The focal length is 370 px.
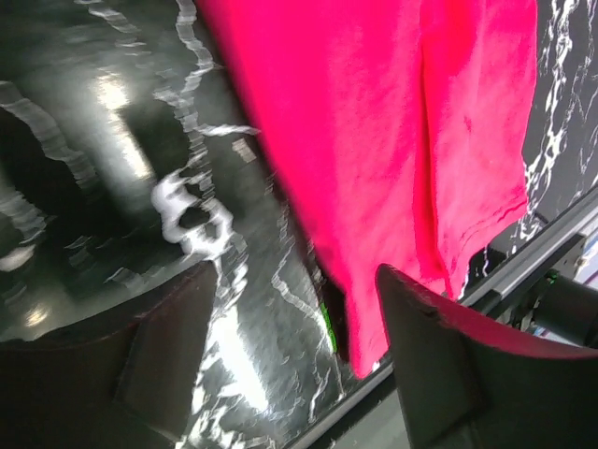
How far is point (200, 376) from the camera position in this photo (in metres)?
0.184

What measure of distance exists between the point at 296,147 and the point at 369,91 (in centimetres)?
4.7

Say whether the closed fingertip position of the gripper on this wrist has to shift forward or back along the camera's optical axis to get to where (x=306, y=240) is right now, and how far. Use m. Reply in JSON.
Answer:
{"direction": "forward", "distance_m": 0.045}

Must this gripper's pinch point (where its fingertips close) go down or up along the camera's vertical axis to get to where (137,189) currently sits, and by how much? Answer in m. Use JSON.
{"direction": "up", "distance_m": 0.034}

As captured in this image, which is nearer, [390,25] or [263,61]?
[263,61]

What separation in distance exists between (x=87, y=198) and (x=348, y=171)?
116mm

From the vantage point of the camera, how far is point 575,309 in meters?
0.370

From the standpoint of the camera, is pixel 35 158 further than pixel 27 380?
Yes

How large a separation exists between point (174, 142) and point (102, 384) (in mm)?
94

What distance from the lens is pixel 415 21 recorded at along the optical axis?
17.6cm

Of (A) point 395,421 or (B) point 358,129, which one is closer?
(B) point 358,129

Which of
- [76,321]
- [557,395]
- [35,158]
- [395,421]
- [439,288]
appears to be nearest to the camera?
[557,395]

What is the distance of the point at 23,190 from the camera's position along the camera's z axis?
0.117m

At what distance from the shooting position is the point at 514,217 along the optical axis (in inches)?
11.68

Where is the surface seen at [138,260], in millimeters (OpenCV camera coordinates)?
(-65, 13, 146)

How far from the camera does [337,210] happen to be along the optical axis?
0.188 metres

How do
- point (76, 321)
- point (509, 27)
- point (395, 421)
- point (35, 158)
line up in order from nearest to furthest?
point (35, 158), point (76, 321), point (509, 27), point (395, 421)

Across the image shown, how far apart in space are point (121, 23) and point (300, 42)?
0.217 feet

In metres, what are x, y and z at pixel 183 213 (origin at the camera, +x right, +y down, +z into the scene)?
(-0.048, -0.006, 0.150)

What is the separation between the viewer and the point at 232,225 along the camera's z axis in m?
0.166

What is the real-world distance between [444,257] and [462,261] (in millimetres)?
38

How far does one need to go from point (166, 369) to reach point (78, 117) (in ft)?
0.281

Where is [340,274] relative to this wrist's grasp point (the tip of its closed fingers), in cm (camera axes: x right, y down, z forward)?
(2.4, 0.6, 4.8)

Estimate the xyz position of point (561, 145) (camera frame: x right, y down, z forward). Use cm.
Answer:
(24.3, -7.7, 33.6)

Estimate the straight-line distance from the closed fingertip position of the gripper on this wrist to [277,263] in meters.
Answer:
0.040

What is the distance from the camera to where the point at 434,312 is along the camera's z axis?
94 millimetres

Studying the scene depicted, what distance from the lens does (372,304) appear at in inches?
8.85
